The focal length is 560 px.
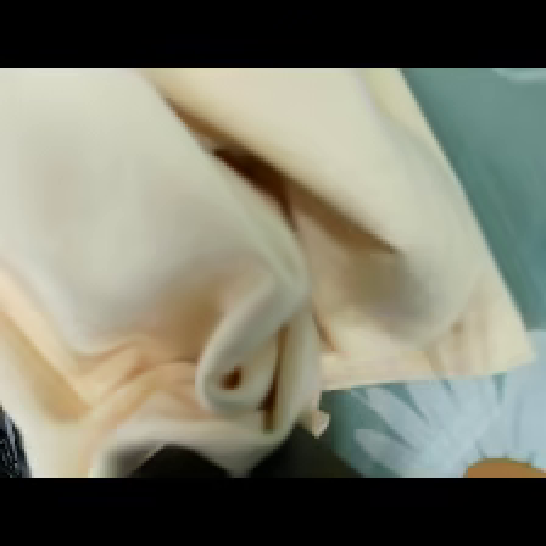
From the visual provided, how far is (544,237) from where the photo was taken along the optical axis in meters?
0.14
